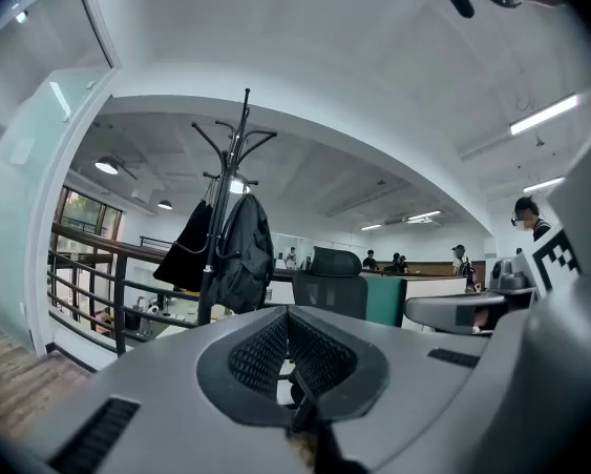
How far away from the viewer does the point at 224,108 sit? Reply in plain English.
Estimated at 94.6 centimetres.

distance camera the backpack near 245,254
Reply in plain English.
Looks like 48.4 centimetres.

What's the camera depth reading for the point at 274,275? Reply in plain English.
Its depth is about 93.7 centimetres.

Looking at this photo, is the point at 410,177 farther from the camera than the point at 169,126?
No.

is the point at 280,138 closer than 600 centimetres to the camera
Yes.

Depth to the point at 236,239, please. Reply in plain English.
Its depth is about 52.4 centimetres.

Estimate depth: the point at 212,297. Reply in plain English.
Estimated at 46.5 centimetres.

